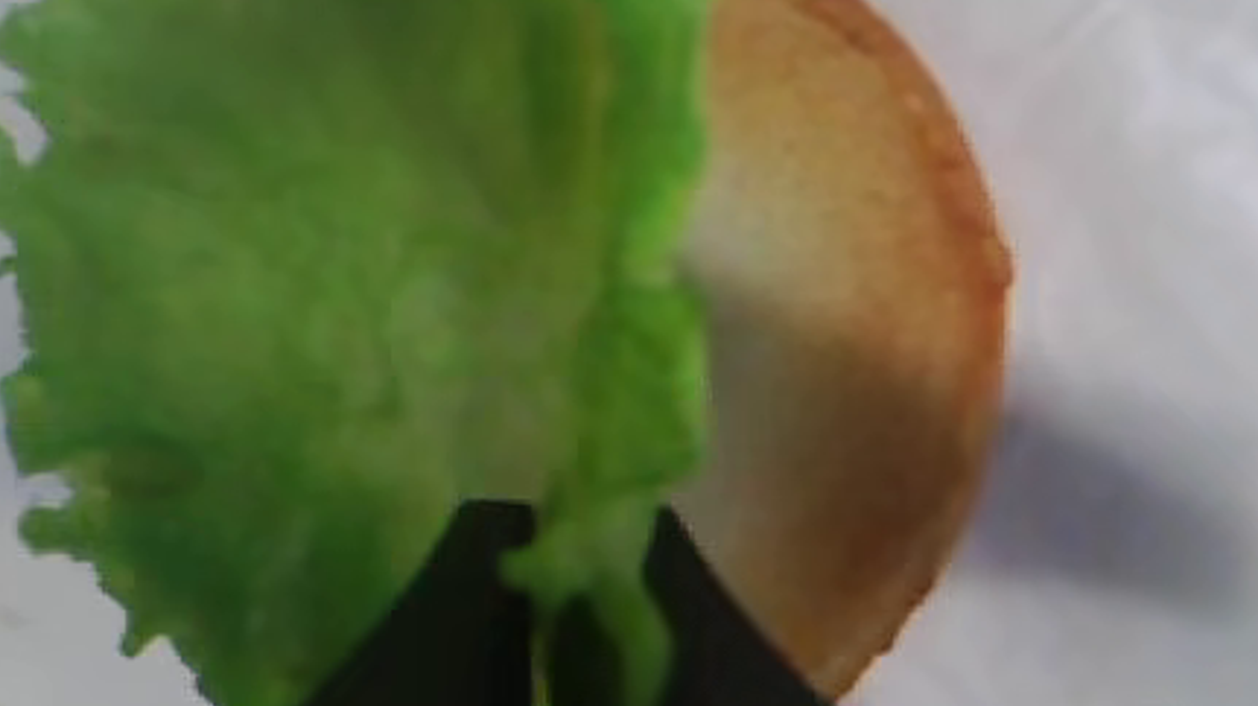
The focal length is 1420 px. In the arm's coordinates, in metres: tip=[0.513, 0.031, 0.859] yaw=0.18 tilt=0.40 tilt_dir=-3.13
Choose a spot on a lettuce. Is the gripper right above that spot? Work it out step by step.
Lettuce: pixel (360, 65)
Spot straight below the gripper: (705, 426)
Gap right in the picture ≈ -0.027 m
Gap up in the picture ≈ 0.041 m
Picture right, in the arm's axes = (cos(yaw), sin(yaw)) = (cos(0.18), sin(0.18)) = (0.984, 0.179)
Picture up, in the arm's axes = (-sin(yaw), cos(yaw)) = (-0.179, 0.984)
Move = gap right · picture right + gap up · picture up = -0.027 · (0.984, 0.179) + 0.041 · (-0.179, 0.984) = (-0.034, 0.036) m
New position = tip + move = (0.513, 0.031) + (-0.034, 0.036) = (0.479, 0.067) m
Distance to move = √((-0.034)² + 0.036²) = 0.050 m
Lined up (within 0.02 m)? 0.050 ≥ 0.02, so no
